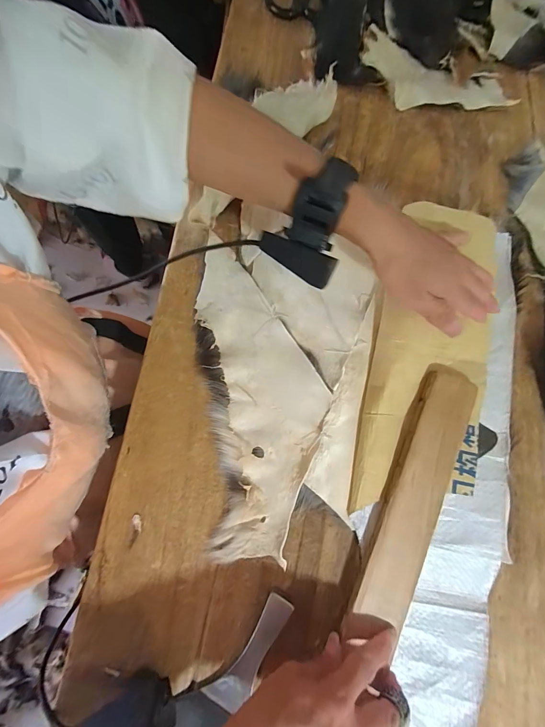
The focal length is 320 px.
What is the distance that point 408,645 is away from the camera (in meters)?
0.28

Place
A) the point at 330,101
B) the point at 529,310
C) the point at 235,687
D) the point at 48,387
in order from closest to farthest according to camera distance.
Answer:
1. the point at 48,387
2. the point at 235,687
3. the point at 529,310
4. the point at 330,101

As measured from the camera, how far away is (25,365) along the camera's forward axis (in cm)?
21.7

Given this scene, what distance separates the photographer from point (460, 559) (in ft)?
0.96

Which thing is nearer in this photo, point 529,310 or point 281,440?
point 281,440

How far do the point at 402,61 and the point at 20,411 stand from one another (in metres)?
0.58

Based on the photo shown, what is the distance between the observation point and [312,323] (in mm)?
344

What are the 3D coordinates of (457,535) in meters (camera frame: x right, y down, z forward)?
(0.170, 0.157, 0.296)

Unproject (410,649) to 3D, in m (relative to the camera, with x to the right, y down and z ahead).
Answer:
(0.120, 0.248, 0.281)

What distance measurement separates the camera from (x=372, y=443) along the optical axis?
303 mm

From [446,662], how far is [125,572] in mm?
290

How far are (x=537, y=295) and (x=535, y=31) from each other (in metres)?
0.39

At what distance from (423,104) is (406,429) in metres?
0.42

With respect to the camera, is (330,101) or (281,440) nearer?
(281,440)

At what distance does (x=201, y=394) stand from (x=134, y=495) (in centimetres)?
11.4

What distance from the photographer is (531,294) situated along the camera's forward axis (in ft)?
1.18

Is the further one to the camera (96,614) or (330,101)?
(330,101)

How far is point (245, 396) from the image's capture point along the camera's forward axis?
0.33m

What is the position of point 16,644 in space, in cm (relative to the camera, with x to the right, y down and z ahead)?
(-80.0, 87.8, 100.9)

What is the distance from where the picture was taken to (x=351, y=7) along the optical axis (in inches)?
17.09

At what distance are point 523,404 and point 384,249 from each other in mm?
239

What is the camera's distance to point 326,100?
40.1 cm

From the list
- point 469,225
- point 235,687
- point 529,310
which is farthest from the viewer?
point 529,310
